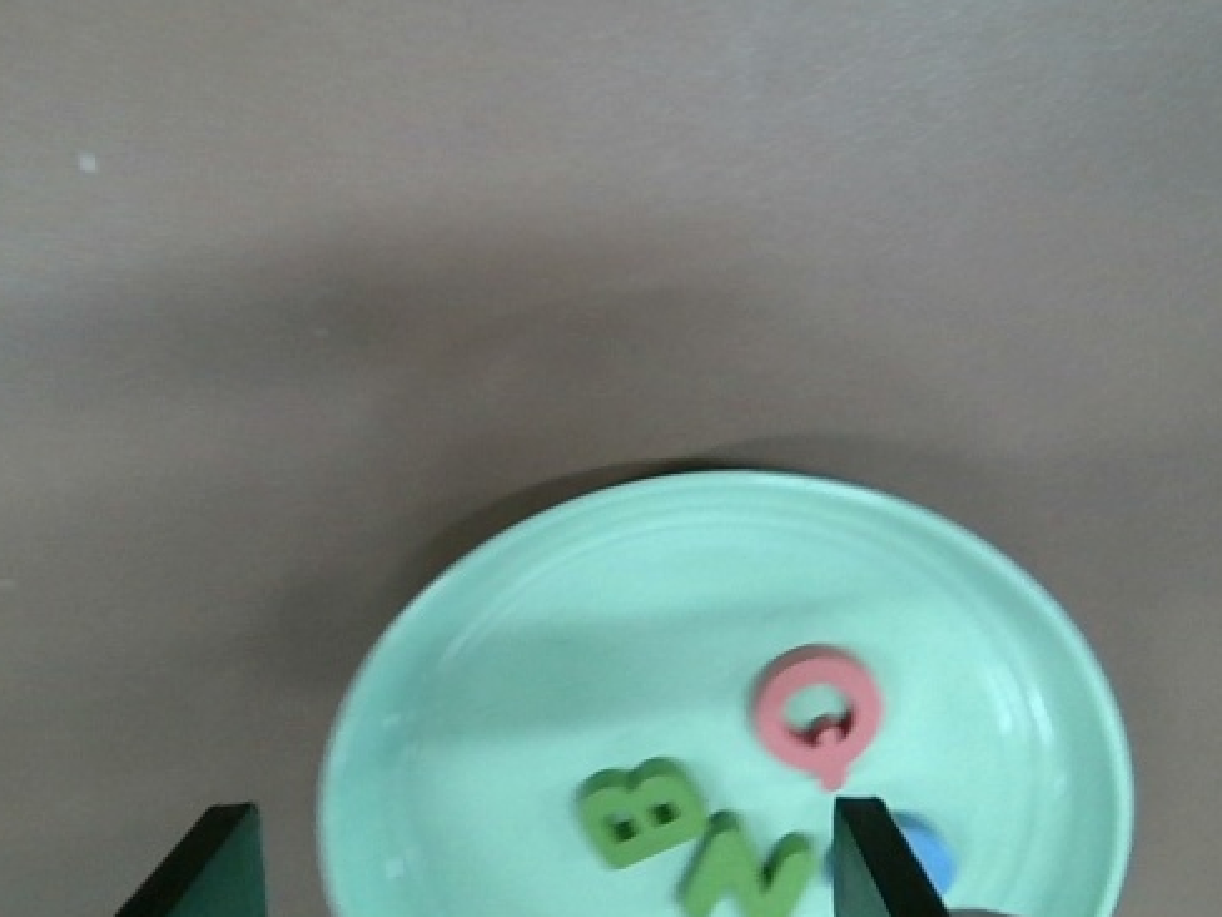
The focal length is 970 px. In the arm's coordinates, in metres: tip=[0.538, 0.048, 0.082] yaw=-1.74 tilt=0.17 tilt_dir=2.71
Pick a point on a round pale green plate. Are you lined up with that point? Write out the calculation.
Round pale green plate: pixel (602, 635)
Going straight down, the gripper lands at: (578, 610)
Gap right in the image ≈ 0.005 m
Gap up in the image ≈ -0.007 m
Image right, in the arm's axes = (cos(yaw), sin(yaw)) = (cos(-1.74), sin(-1.74)) = (-0.168, -0.986)
Image up, in the arm's axes = (-sin(yaw), cos(yaw)) = (0.986, -0.168)
Move = gap right * image right + gap up * image up = 0.005 * (-0.168, -0.986) + (-0.007) * (0.986, -0.168) = (-0.008, -0.004) m
New position = tip + move = (0.538, 0.048) + (-0.008, -0.004) = (0.530, 0.044) m
Length of the move = sqrt((-0.008)^2 + (-0.004)^2) = 0.009 m
Lined up (within 0.02 m)? 0.009 < 0.02, so yes
